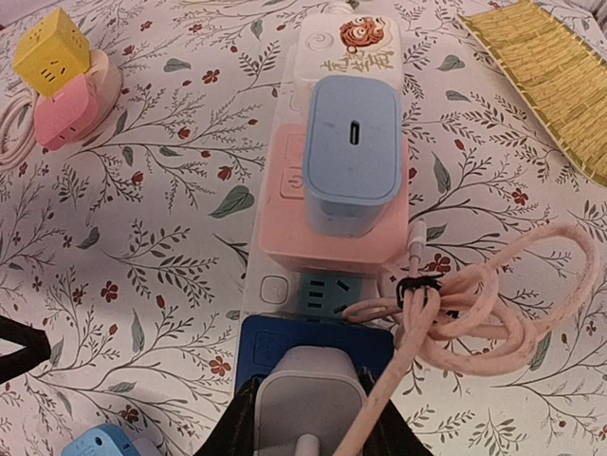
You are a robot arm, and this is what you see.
> is the camera less than 30 cm away from the pink cube at (x=332, y=238)
Yes or no?
yes
> how far away is the white plug at (x=308, y=400) from the camera in this shot
Use centimeters. Leave out the unit.
7.0
> distance from camera to the light blue charger at (x=353, y=153) (centimeters)? Leave out the unit.
8.6
